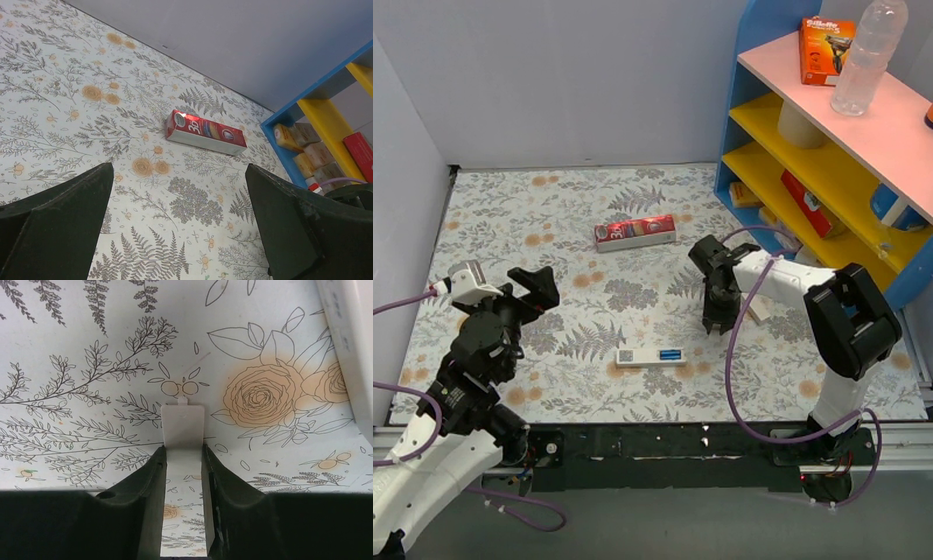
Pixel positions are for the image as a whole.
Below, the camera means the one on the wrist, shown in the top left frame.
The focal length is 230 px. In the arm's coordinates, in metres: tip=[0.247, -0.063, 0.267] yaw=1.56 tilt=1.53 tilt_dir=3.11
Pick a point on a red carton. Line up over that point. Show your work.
Red carton: at (205, 133)
Spot straight below the gripper: (90, 246)
Offset right in the picture ≈ 0.177 m
Offset up in the picture ≈ 0.246 m
Picture right, in the arm's axes = (cos(yaw), sin(yaw)) = (cos(1.56), sin(1.56)) = (0.011, 1.000)
Picture up, in the arm's axes = (-sin(yaw), cos(yaw)) = (-1.000, 0.011)
Move = offset right * picture right + offset up * picture up = 0.177 * (0.011, 1.000) + 0.246 * (-1.000, 0.011) = (-0.244, 0.180) m
Goal = tip + move = (0.247, -0.063) + (-0.244, 0.180) = (0.003, 0.117) m
Length of the move = sqrt((-0.244)^2 + 0.180^2) = 0.303 m
Lined up before moving (within 0.02 m)? 0.303 >= 0.02, so no
